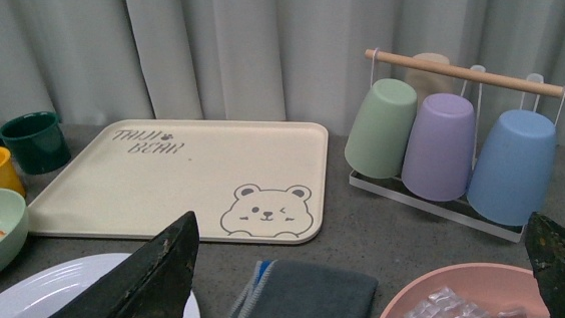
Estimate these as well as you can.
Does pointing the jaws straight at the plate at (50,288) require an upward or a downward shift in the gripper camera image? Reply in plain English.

To be aimed dead at the plate at (50,288), I should move in my camera view down.

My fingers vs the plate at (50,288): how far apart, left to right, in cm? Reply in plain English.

The lateral shift required before the jaws line up with the plate at (50,288) is 28.6 cm to the left.

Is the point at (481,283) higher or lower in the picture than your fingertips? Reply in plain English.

In the picture, the point at (481,283) appears lower than the fingertips.

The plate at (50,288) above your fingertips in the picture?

No.

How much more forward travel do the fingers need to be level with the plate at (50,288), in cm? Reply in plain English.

The approach-axis offset between the TCP and the plate at (50,288) is 19.4 cm.

